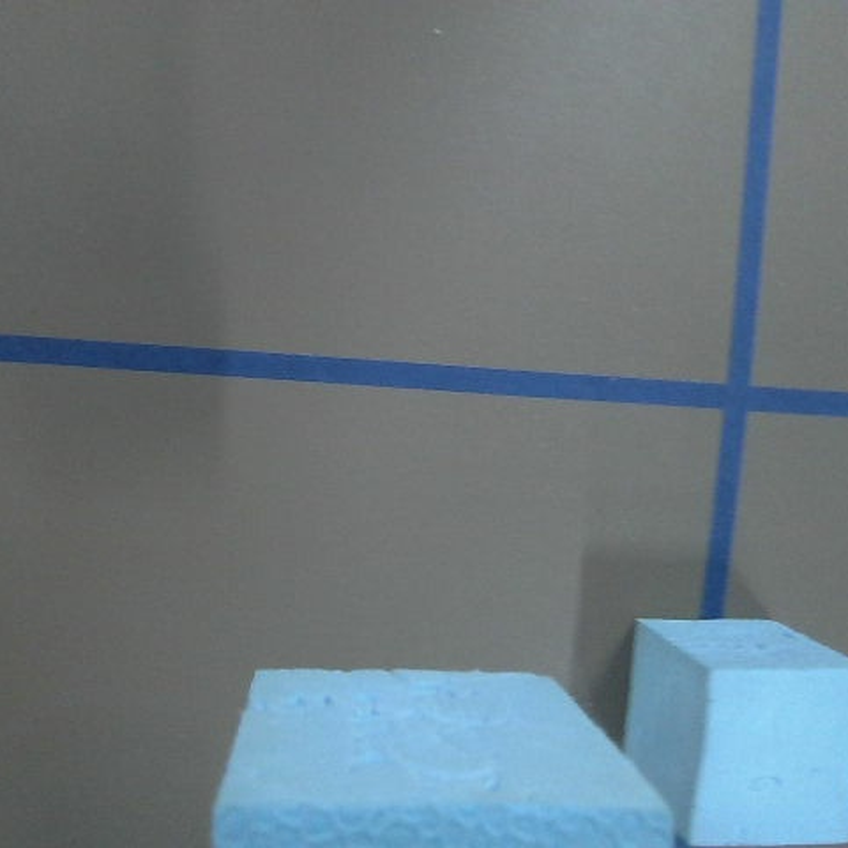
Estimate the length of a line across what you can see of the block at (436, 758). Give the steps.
Real size ≈ 5.1 cm
Edges: (230, 758), (624, 758)
Apparent size = 624 − 230 = 394 px
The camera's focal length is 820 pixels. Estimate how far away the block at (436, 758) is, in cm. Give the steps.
Distance = focal length × real size / apparent size = 820 × 5.1 / 394 = 10.6 cm
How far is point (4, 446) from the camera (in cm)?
30.1
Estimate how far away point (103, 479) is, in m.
0.305
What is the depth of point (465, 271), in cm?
31.2
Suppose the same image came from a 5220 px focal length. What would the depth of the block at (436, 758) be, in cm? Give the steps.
Distance = focal length × real size / apparent size = 5220 × 5.1 / 394 = 67.6 cm
